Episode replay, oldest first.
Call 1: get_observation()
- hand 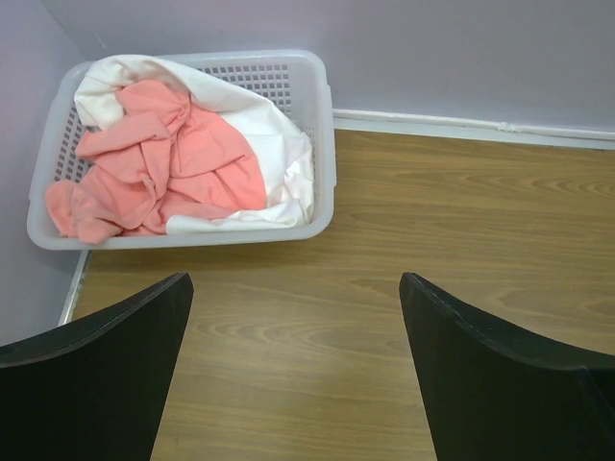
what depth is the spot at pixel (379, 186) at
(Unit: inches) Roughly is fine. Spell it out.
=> twenty-one inches
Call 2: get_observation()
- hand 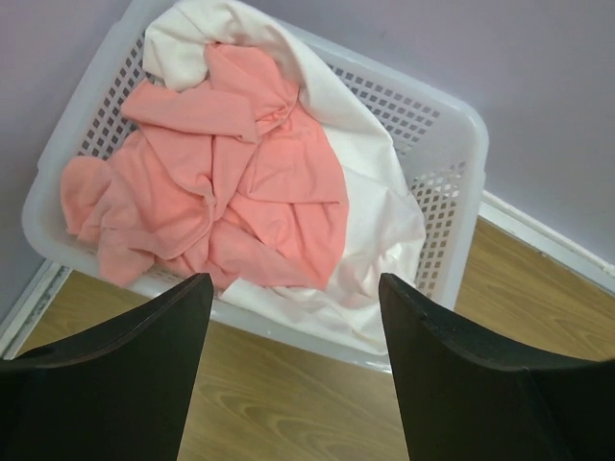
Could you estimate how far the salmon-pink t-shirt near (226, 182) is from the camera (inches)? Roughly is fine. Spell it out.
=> fourteen inches
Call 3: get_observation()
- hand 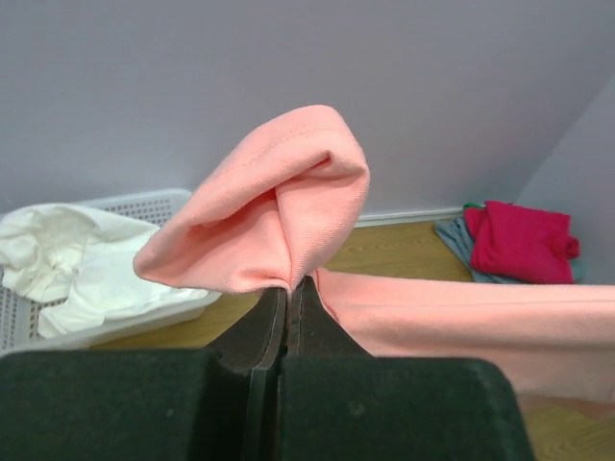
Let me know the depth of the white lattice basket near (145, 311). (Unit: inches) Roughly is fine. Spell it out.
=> twenty-one inches
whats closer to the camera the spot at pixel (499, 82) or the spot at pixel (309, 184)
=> the spot at pixel (309, 184)
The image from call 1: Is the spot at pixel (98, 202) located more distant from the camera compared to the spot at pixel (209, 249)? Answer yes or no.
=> no
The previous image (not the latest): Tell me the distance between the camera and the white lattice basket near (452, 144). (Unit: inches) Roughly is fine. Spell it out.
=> fifteen inches
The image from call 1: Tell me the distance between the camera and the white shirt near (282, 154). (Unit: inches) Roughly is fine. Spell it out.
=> twenty-one inches
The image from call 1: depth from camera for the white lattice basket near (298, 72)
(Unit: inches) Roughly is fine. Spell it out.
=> twenty inches
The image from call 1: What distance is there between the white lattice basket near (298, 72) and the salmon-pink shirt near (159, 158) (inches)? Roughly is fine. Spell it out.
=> nine inches
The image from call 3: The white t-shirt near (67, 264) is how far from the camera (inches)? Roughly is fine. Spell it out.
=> twenty-six inches
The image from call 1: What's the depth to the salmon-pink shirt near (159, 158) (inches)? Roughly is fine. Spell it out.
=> nineteen inches
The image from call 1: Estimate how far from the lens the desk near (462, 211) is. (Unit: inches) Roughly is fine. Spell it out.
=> twenty inches
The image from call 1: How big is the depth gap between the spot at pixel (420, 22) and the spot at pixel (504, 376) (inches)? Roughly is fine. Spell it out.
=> fourteen inches
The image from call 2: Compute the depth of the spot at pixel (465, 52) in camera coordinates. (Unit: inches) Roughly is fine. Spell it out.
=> twelve inches
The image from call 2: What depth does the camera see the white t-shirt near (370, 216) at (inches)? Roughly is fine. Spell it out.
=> sixteen inches
